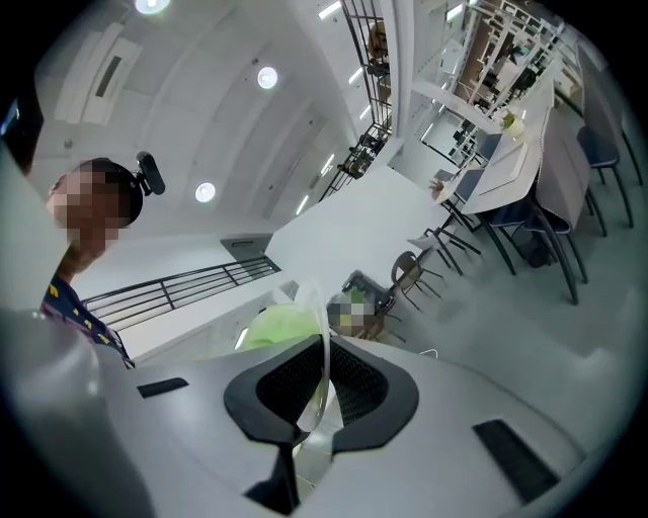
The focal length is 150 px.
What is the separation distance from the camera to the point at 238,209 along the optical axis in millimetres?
5435

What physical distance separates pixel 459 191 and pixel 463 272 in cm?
110.6

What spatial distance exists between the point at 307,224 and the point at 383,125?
4.664 meters

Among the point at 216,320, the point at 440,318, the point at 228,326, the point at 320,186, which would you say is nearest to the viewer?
the point at 440,318

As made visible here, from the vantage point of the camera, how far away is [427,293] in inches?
80.40

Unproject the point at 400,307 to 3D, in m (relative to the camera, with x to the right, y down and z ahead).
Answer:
(1.383, 0.807, 2.594)

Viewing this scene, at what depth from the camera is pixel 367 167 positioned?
5.014 meters

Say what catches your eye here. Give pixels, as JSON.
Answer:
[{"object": "vegetable", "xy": [275, 326]}]

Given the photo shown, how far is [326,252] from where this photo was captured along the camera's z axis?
3.976m

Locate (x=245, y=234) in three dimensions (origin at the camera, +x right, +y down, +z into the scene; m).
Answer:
(-3.054, -1.115, 5.439)

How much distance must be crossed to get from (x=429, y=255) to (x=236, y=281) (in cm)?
450.3

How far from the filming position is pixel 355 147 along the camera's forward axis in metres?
4.827

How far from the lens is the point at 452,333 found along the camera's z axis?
1113 mm

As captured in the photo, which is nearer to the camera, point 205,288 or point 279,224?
point 205,288

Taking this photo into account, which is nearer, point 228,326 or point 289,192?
point 228,326

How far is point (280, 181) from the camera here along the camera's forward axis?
20.146 feet

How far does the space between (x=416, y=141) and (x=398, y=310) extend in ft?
20.953

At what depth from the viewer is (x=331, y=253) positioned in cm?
393.2
